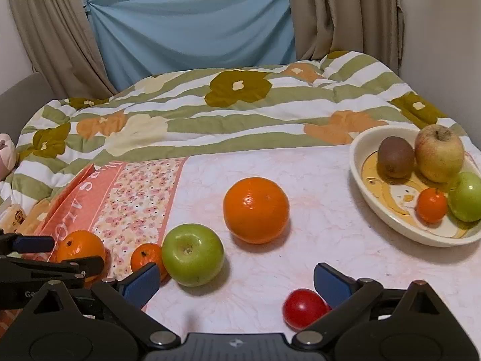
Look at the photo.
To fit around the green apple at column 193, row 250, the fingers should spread 5.1 cm.
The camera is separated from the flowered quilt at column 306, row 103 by 73.9 cm.
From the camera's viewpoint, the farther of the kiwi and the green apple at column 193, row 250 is the kiwi.
